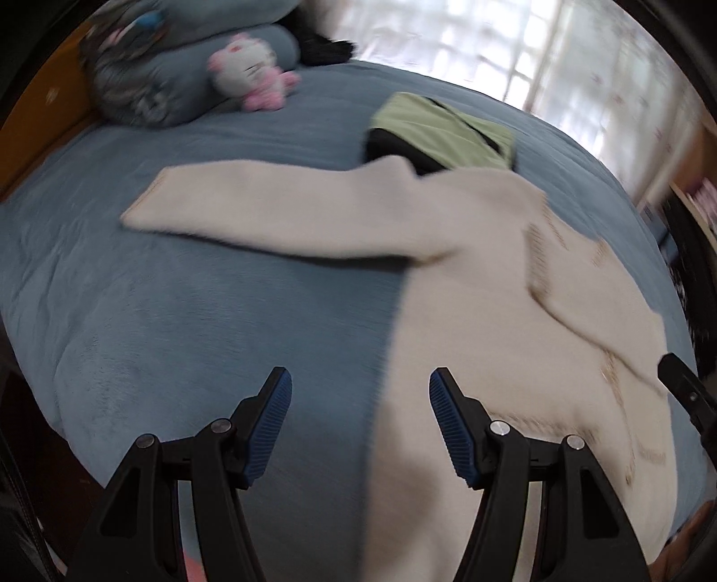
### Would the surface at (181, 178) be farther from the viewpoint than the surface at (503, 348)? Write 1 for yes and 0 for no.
1

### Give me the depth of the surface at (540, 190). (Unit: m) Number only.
0.382

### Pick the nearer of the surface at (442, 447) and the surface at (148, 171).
surface at (442, 447)

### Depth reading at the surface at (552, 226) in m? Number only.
0.368

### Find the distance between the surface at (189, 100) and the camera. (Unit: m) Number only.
0.395

